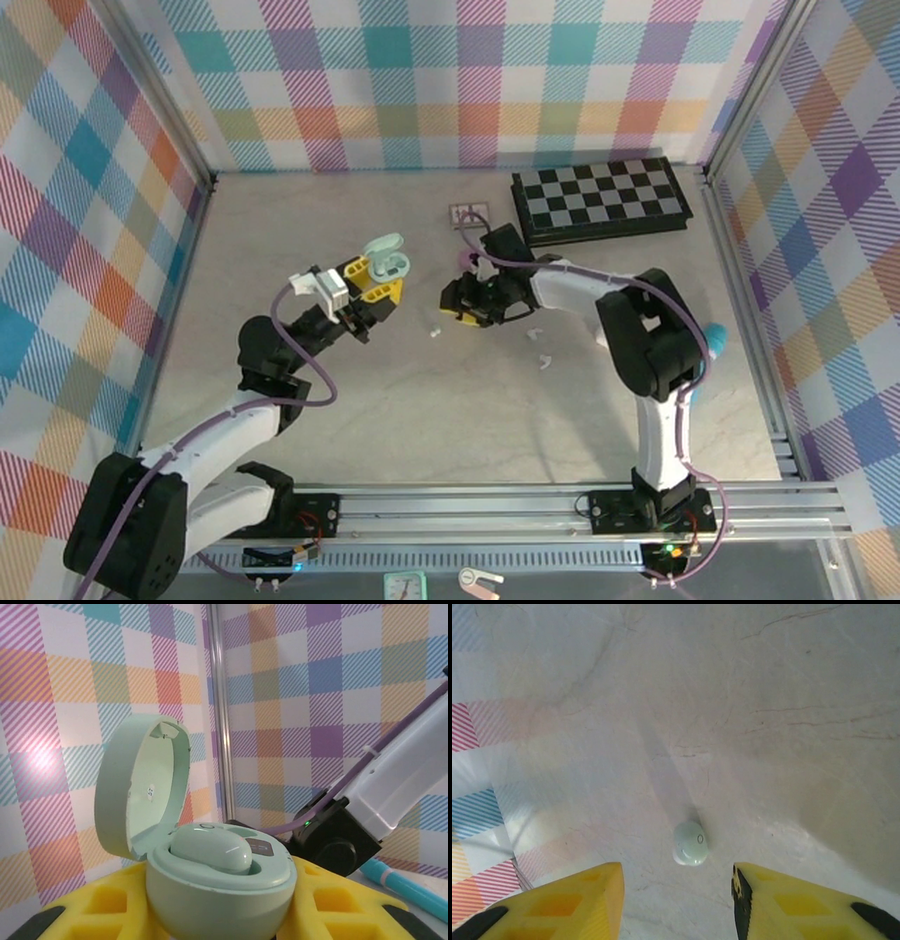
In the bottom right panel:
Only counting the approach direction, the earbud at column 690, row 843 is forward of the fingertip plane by 3.4 cm.
